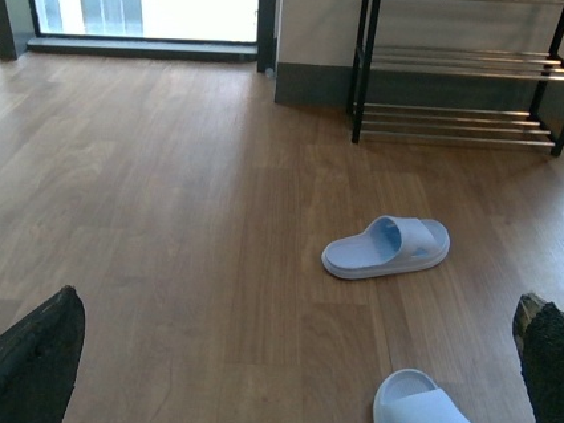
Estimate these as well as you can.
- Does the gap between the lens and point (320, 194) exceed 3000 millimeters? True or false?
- false
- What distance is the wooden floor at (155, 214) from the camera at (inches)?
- 38.8 inches
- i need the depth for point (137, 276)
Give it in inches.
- 33.1 inches
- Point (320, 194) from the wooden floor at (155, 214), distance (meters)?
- 0.326 meters
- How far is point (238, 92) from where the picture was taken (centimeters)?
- 149.2 centimeters
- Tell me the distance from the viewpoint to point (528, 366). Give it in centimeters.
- 9.7 centimeters
